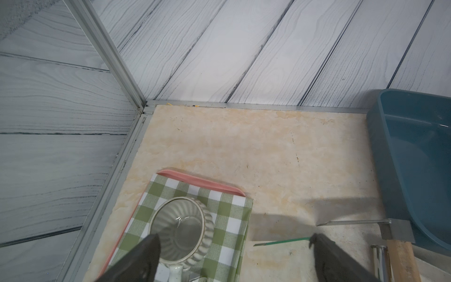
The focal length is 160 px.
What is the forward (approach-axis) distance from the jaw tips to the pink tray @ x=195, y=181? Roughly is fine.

0.22 meters forward.

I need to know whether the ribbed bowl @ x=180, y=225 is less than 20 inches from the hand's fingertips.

Yes.

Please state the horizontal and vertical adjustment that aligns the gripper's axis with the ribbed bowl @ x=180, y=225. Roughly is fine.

Shift 0.10 meters left and 0.17 meters down.

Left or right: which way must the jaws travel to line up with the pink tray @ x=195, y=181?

That's left.

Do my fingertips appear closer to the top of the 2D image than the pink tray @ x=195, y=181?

No.

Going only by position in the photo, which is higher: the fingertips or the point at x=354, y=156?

In the photo, the point at x=354, y=156 appears higher than the fingertips.

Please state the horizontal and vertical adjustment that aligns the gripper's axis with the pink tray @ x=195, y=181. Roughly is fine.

It's 0.08 meters left and 0.13 meters down in the gripper's frame.

